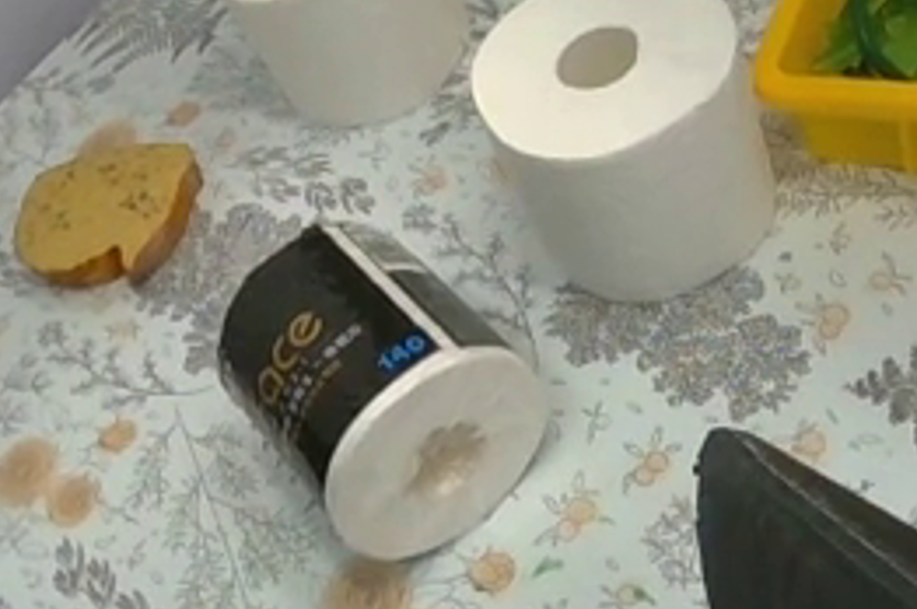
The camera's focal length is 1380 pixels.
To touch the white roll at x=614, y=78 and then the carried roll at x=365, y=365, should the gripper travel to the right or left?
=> left
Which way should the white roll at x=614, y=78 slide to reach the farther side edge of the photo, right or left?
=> left
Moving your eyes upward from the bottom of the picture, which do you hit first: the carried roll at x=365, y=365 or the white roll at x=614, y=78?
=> the carried roll
